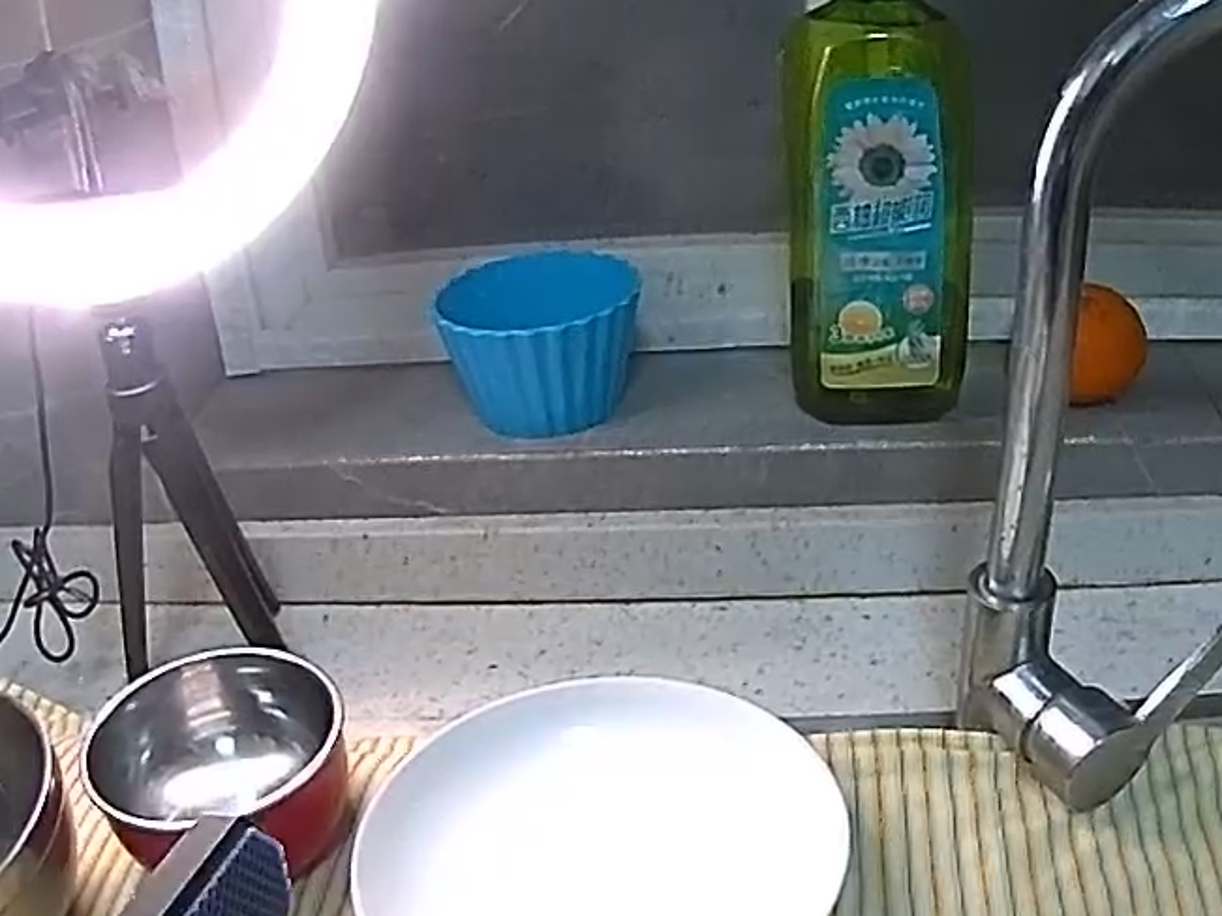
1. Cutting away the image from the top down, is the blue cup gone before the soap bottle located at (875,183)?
no
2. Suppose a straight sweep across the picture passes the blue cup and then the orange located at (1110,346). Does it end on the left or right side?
right
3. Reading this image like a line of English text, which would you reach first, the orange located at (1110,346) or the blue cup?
the blue cup
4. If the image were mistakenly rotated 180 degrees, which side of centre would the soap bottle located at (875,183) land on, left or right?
left
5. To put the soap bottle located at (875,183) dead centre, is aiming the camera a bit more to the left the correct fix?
no
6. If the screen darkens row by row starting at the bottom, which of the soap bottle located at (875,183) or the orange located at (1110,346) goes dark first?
the orange
